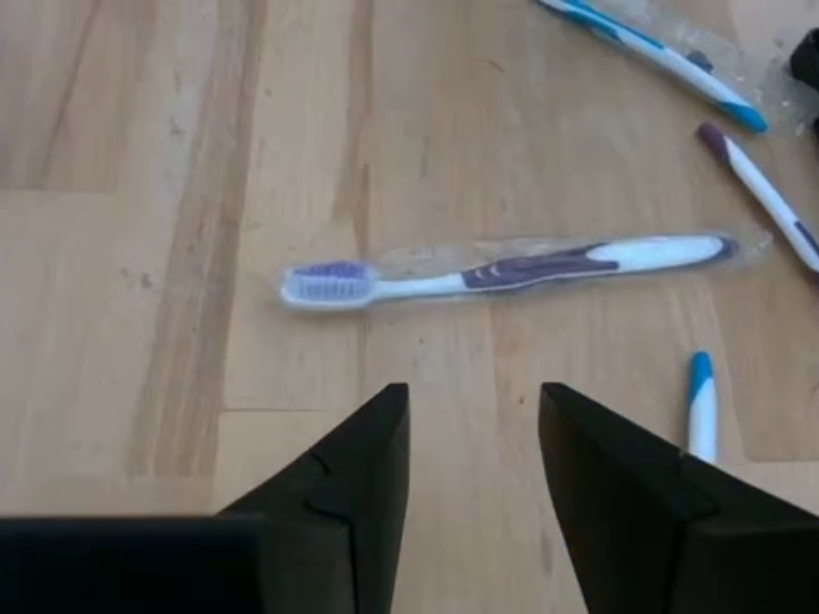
> how far to the wrapped purple toothbrush near 504,270 from the fingertips
Reply in plain English.
The gap from the gripper tips to the wrapped purple toothbrush near 504,270 is around 4.3 inches.
